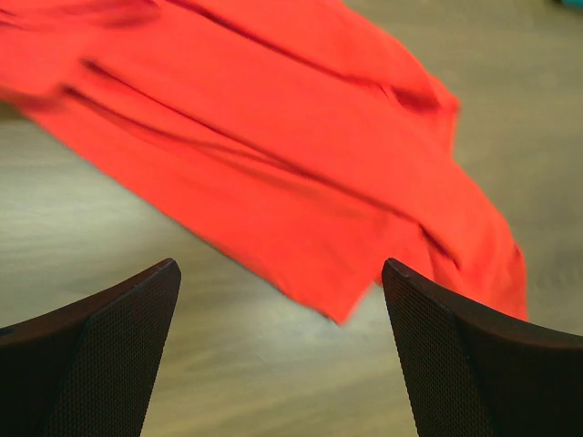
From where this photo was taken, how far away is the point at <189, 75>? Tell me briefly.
Close to 23.0 cm.
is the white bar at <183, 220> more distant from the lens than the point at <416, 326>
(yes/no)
No white bar in view, so I can't say.
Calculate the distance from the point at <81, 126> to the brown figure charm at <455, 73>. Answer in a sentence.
I can't tell, because I don't see any brown figure charm.
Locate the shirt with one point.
<301, 155>
